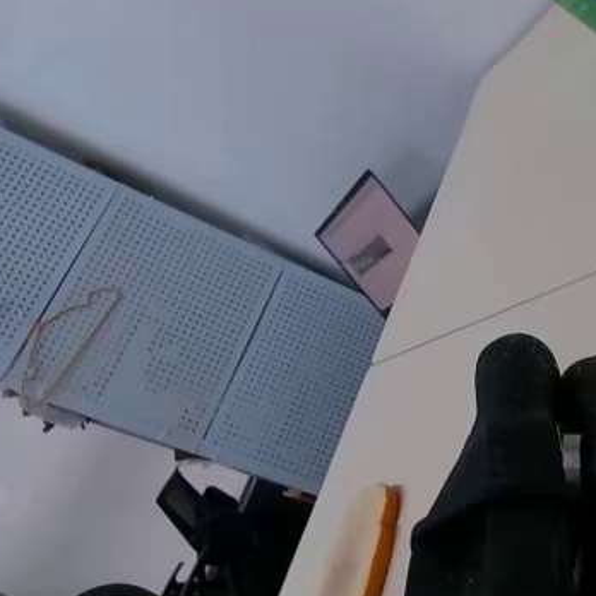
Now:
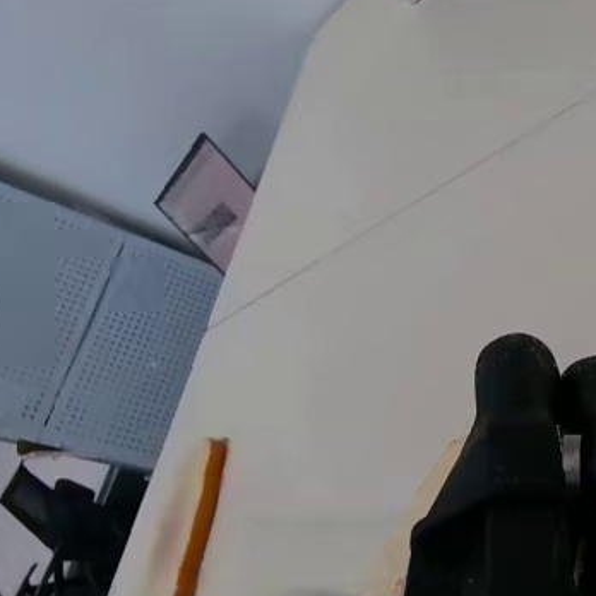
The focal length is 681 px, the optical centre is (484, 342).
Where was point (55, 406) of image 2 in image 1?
[214, 421]
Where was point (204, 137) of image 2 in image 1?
[369, 174]
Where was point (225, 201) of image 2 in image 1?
[382, 234]
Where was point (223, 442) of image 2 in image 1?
[397, 490]
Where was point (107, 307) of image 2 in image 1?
[264, 330]
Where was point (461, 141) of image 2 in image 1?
out of view
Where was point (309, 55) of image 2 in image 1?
[480, 94]
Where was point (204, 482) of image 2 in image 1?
[379, 531]
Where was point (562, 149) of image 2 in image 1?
out of view
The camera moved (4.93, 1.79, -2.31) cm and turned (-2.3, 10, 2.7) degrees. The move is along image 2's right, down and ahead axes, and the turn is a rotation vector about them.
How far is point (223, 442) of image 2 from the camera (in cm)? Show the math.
Match in image 1: (397, 490)
Lens distortion: small
Corrected for the turn = (397, 490) rotated by (2.3, -10, -2.7) degrees = (280, 473)
Parallax in x = 280 - 223 = 57 px
Pixels from centre = 280 - 484 = -204 px
Depth = (focal length × move right - pixels from centre × move ahead) / parallax = (681 × 4.93 - (-204) × (-2.31)) / 57 = (3357.33 - 471.24) / 57 = 2886.09 / 57 = 50.6 cm
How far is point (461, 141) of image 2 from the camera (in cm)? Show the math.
Match in image 1: out of view, so can't triangulate
Estimated depth ≈ 35.1 cm
